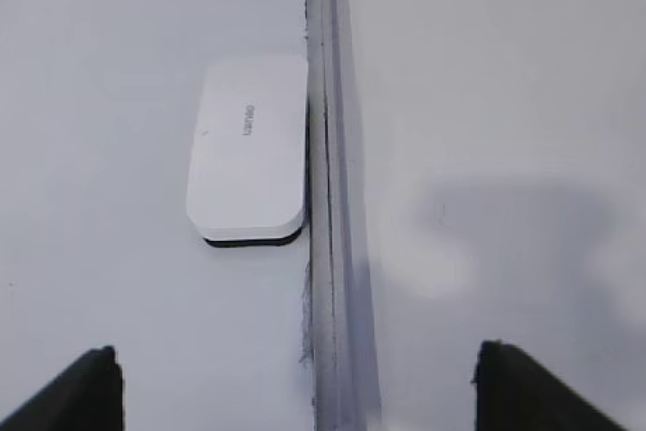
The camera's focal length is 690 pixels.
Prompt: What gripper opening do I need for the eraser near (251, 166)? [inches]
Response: ~2.5 inches

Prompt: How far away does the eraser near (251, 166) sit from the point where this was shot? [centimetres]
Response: ~36.7 centimetres

